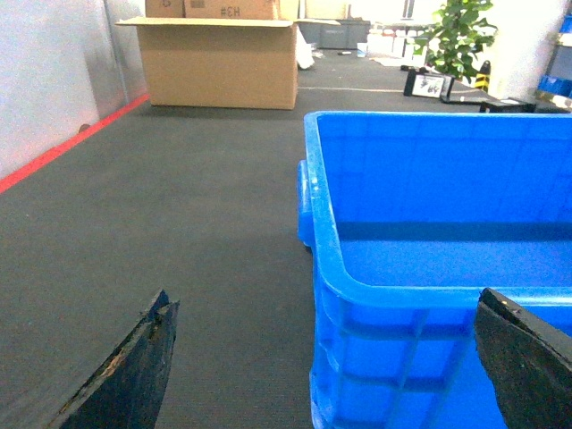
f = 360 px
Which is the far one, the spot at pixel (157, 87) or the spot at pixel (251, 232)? the spot at pixel (157, 87)
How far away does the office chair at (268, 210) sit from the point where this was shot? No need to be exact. I can't answer that: there isn't an office chair in the photo.
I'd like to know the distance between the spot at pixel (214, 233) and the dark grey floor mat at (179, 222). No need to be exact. 3 in
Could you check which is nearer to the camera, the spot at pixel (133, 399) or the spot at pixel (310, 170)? the spot at pixel (133, 399)
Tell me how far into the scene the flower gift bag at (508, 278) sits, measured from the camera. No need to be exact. I can't tell, because I don't see any flower gift bag.
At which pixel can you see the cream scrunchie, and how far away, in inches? I can't see the cream scrunchie here.
